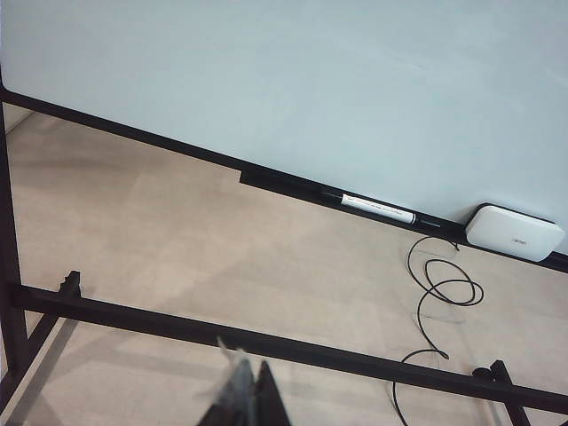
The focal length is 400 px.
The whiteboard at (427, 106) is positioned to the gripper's right.
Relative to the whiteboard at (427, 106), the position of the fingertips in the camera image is lower.
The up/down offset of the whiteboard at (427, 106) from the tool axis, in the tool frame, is 41mm down.
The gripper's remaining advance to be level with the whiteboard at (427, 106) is 414mm.
